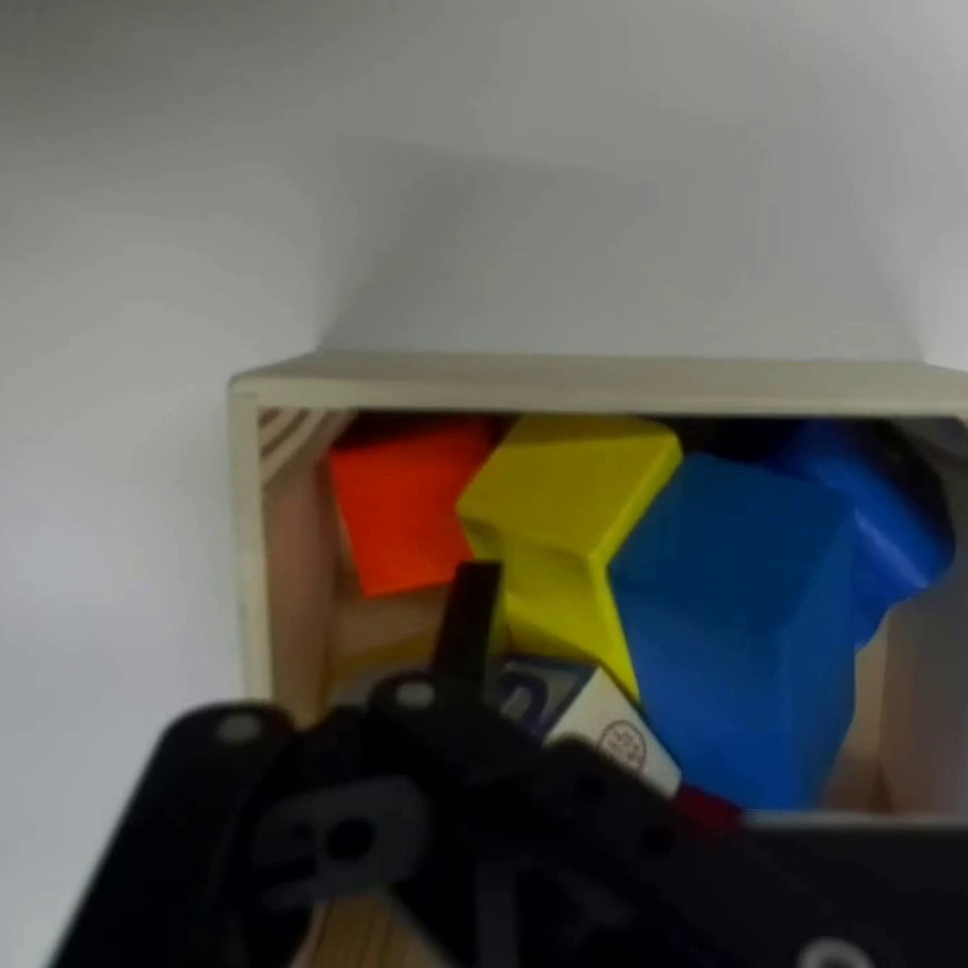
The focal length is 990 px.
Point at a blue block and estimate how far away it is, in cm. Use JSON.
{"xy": [732, 582], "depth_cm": 16.7}
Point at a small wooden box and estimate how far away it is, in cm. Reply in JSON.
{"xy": [941, 741], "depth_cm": 20.2}
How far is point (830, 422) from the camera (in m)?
0.19
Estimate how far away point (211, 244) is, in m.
0.20
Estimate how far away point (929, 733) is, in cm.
20.8
